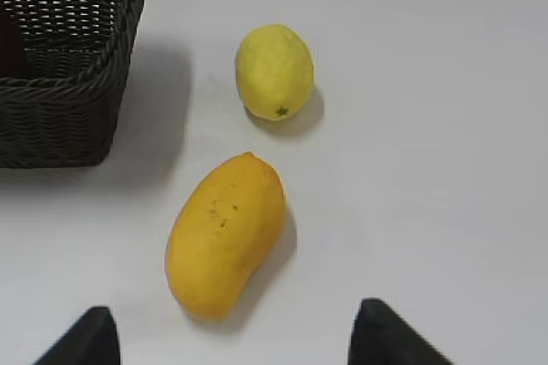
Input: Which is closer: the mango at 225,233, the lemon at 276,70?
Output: The mango
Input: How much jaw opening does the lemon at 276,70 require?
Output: 58 mm
